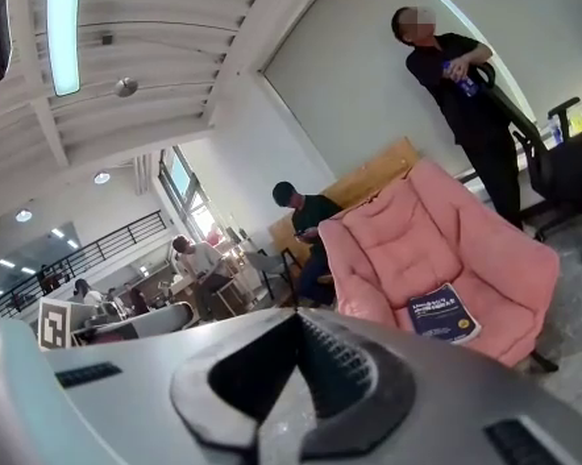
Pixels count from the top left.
the point at (304, 128) z-depth ... 1.91 m.
the point at (274, 208) z-depth ... 2.56 m.
the point at (229, 102) z-depth ... 2.10 m.
the point at (185, 153) z-depth ... 3.54 m.
the point at (386, 83) z-depth ... 1.21 m.
the point at (253, 297) z-depth ... 2.70 m.
the point at (290, 279) range from camera ... 2.24 m.
